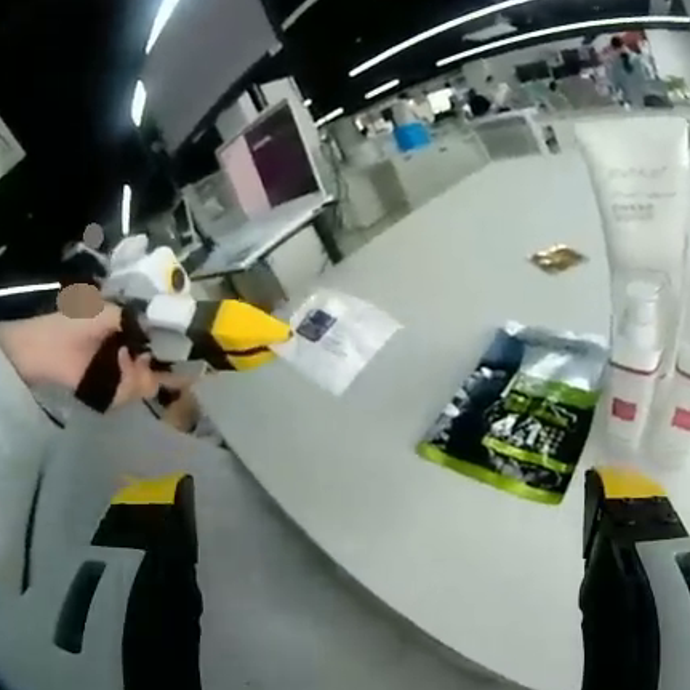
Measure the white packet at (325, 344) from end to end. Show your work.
Physical span ≈ 6.0 cm
Edges: (300, 374), (363, 301)
Span in pixels = √((363 - 300)² + (374 - 301)²) = 96 px
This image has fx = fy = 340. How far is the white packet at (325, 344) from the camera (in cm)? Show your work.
Distance = focal length · physical span / span in pixels = 340 · 6.0 / 96 = 21.2 cm
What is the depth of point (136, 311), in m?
0.188
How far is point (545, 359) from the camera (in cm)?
26.1
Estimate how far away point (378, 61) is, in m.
3.480
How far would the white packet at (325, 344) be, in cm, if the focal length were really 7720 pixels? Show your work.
Distance = focal length · physical span / span in pixels = 7720 · 6.0 / 96 = 482.5 cm
